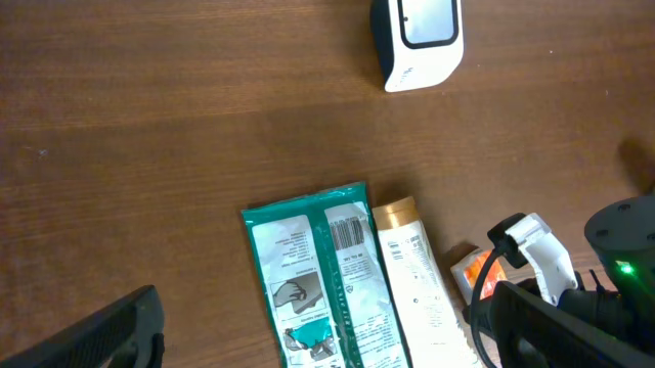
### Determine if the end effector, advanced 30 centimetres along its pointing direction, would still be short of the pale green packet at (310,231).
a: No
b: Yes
a

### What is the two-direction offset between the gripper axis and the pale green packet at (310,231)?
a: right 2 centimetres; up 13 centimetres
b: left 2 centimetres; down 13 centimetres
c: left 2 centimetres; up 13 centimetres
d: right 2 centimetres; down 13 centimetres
b

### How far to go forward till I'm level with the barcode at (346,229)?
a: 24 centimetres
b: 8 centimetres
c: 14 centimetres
a

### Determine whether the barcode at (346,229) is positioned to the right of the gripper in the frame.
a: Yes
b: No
a

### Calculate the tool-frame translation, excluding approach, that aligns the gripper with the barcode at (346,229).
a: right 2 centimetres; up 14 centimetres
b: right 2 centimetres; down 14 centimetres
b

